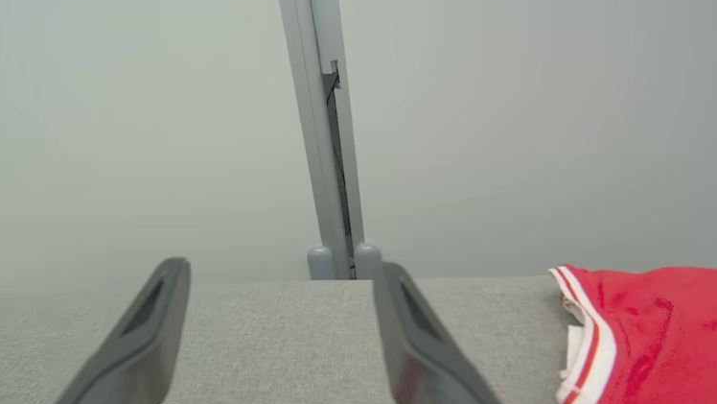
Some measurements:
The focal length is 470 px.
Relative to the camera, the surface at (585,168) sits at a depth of 0.627 metres.
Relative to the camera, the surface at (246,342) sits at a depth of 0.334 metres.
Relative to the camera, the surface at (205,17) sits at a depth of 0.586 metres.
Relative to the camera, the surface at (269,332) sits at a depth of 0.345 metres.
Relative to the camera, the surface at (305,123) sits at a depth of 0.635 metres.
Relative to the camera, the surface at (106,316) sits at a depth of 0.392 metres.
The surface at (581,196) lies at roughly 0.642 metres from the camera.
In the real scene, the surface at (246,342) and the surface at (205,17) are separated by 0.431 metres, point to point.
